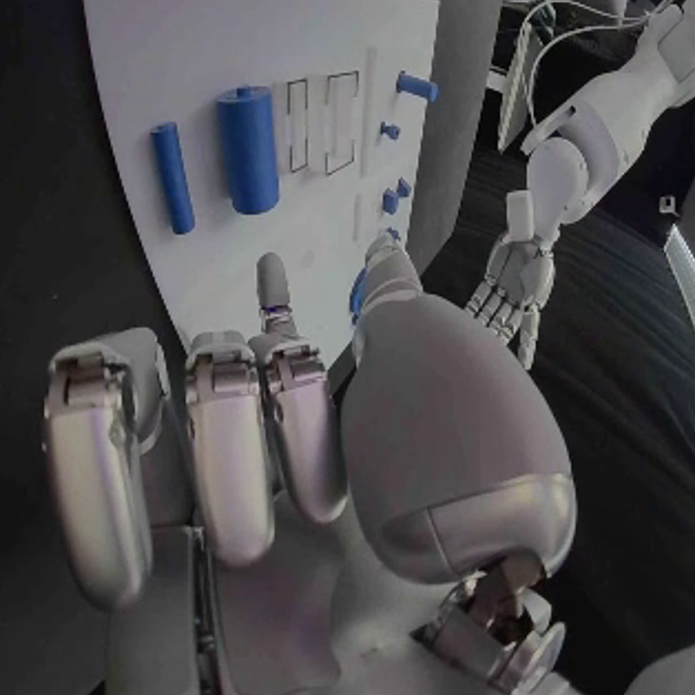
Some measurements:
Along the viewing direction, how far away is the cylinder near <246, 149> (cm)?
14.7
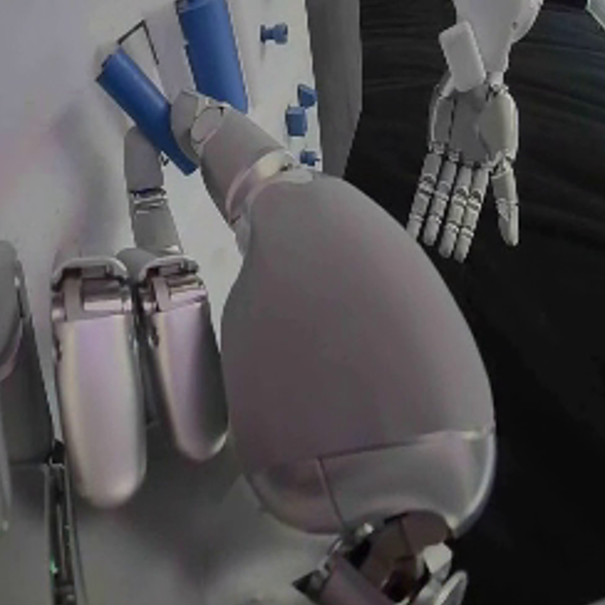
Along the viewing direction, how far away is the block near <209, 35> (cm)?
13.1
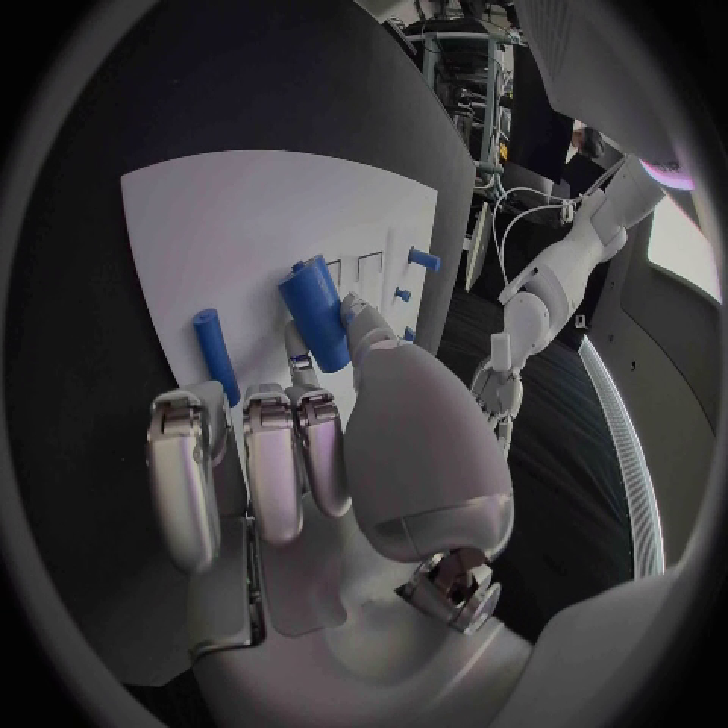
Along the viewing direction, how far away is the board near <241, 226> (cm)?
9.7
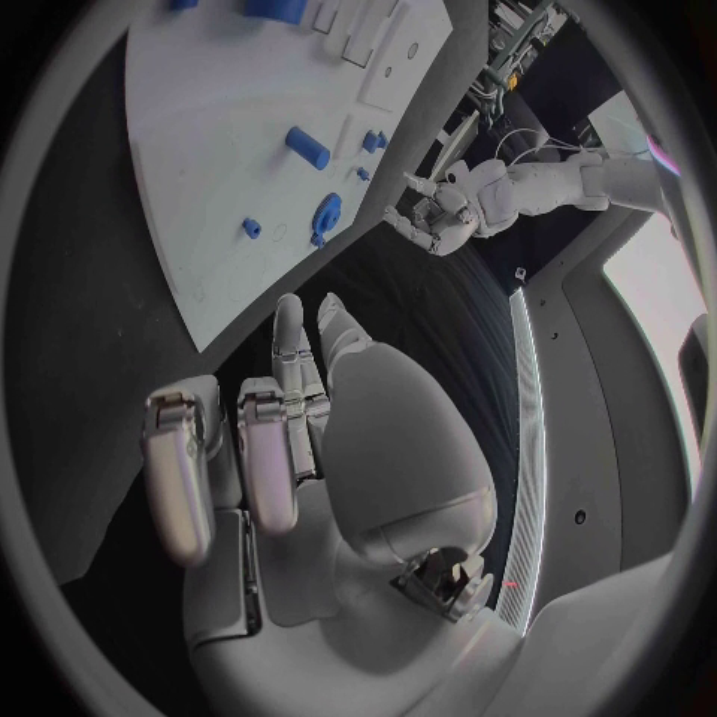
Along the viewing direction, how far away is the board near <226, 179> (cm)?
10.6
